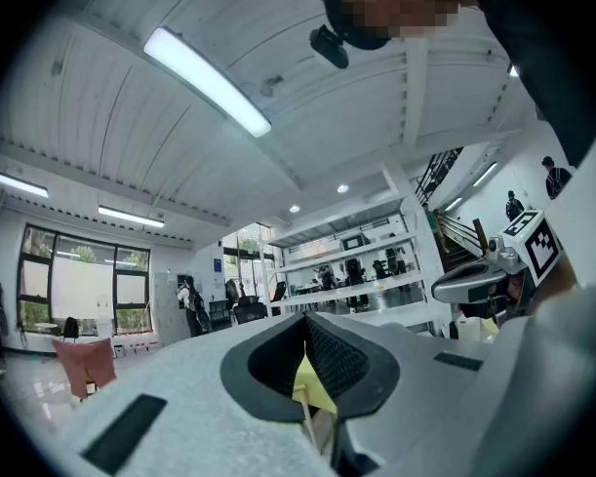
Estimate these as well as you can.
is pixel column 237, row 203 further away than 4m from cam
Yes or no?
no

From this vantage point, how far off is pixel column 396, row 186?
It's roughly 1.73m from the lens.

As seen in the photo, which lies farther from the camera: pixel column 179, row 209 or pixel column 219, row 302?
Pixel column 219, row 302, it's more distant.

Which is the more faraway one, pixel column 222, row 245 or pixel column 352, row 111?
pixel column 222, row 245

